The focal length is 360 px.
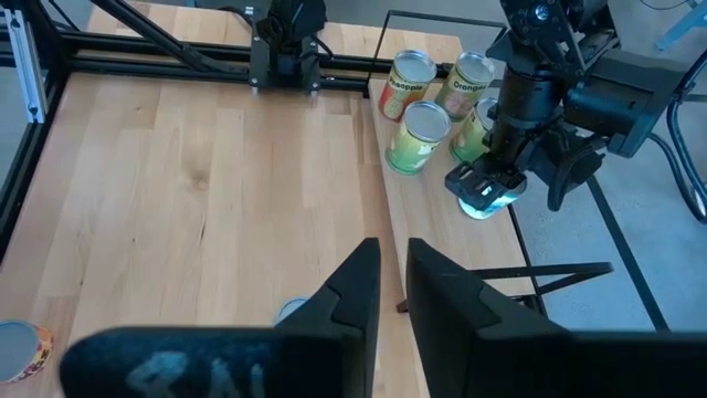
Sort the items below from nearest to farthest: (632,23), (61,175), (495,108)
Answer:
(495,108), (61,175), (632,23)

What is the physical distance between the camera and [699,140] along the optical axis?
87.26 inches

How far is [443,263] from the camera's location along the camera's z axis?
0.283ft

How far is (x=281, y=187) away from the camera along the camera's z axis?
1.870ft

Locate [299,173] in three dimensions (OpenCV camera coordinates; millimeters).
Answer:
(-84, -39, 588)

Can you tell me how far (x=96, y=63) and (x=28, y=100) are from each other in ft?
0.385

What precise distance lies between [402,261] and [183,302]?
0.297 metres

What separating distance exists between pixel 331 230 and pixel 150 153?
30.7 centimetres

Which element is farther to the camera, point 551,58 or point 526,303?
point 526,303

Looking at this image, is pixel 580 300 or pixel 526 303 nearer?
pixel 526 303

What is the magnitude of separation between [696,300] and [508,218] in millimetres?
1751

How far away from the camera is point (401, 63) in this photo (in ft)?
1.780

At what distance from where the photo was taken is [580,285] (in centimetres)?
152.9

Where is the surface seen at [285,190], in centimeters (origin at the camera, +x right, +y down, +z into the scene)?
(-10.4, -1.0, 56.8)

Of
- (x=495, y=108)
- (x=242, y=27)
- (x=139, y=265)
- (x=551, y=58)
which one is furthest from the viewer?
(x=242, y=27)

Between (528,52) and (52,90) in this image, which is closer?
(528,52)

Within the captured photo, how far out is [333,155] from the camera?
24.29 inches

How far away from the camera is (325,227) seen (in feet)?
1.813

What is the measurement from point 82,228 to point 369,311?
21.92 inches

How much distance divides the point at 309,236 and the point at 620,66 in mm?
413

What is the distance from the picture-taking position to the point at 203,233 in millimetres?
511

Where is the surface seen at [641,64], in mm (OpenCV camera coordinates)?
(232, -106, 283)

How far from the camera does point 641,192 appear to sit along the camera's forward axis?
74.30 inches
